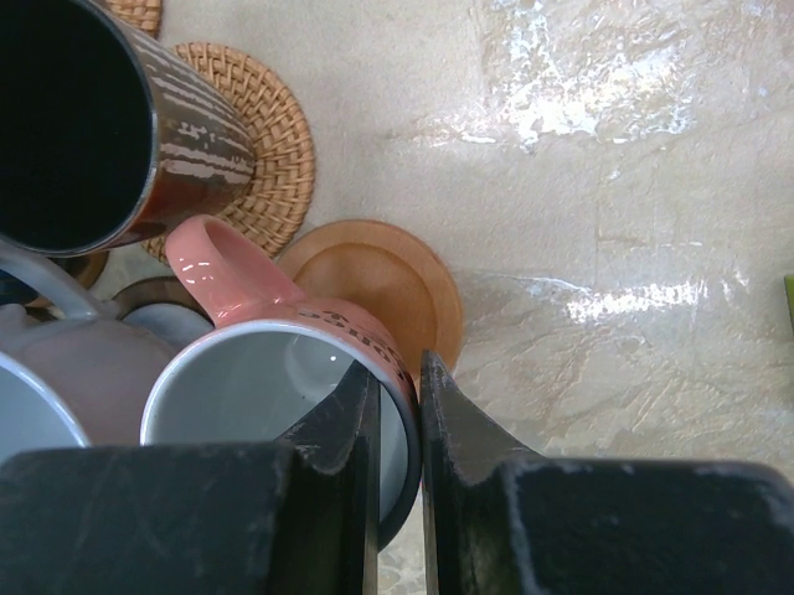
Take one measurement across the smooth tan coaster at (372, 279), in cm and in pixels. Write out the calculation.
Physical size ≈ 7.9 cm
Opposite edges: (319, 228), (461, 348)
Size in the image = √((461 − 319)² + (348 − 228)²) = 186 px
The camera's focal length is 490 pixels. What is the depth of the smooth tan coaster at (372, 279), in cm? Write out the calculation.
Distance = focal length × physical size ÷ size in the image = 490 × 7.9 ÷ 186 = 20.8 cm
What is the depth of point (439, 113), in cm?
19.4
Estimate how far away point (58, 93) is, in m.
0.155
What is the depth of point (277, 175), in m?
0.206
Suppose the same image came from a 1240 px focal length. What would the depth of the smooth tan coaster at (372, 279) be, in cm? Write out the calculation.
Distance = focal length × physical size ÷ size in the image = 1240 × 7.9 ÷ 186 = 52.7 cm
